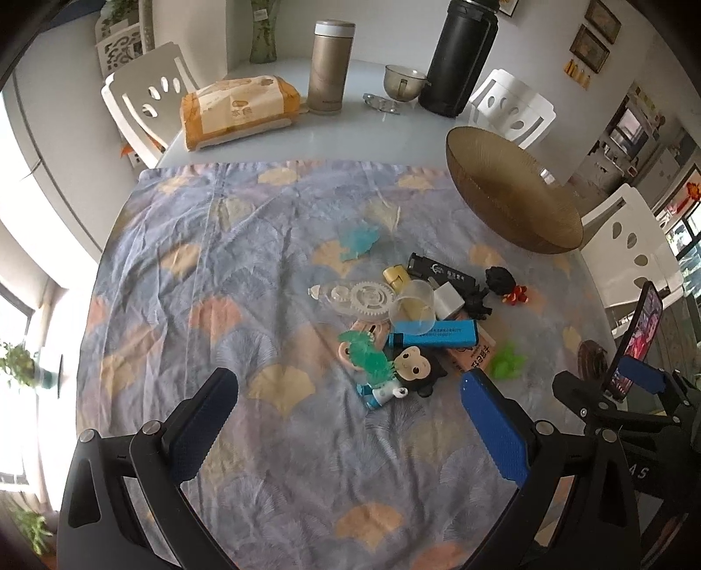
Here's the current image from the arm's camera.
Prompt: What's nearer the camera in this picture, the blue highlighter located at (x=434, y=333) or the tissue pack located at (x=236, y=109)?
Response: the blue highlighter

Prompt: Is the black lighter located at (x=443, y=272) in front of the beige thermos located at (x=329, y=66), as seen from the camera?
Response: yep

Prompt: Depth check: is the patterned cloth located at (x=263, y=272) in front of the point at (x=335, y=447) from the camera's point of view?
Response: nope

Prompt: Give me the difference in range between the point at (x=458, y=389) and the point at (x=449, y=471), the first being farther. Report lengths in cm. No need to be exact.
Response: 4 centimeters

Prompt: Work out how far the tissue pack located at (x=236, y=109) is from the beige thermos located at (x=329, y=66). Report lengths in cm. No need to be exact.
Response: 18 centimeters

